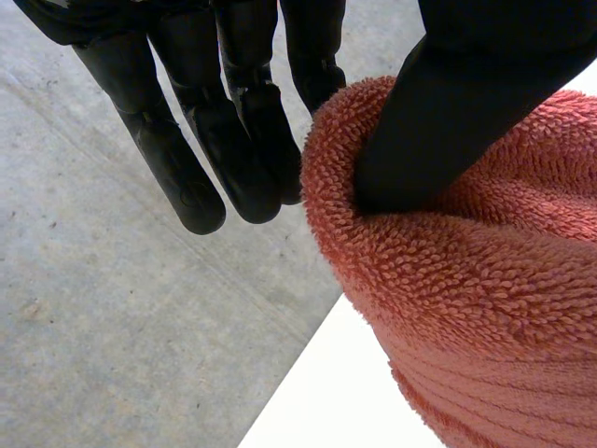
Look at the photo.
Please report the distance between the lens and the spot at pixel (27, 243).
~0.596 meters
How far does the camera sit from the spot at pixel (92, 92)?
~0.691 meters
For the log: distance between the spot at pixel (27, 243) and the spot at pixel (92, 92)?
~0.302 meters
Estimate the distance that separates the spot at pixel (345, 306) and the spot at pixel (140, 263).
~0.388 meters
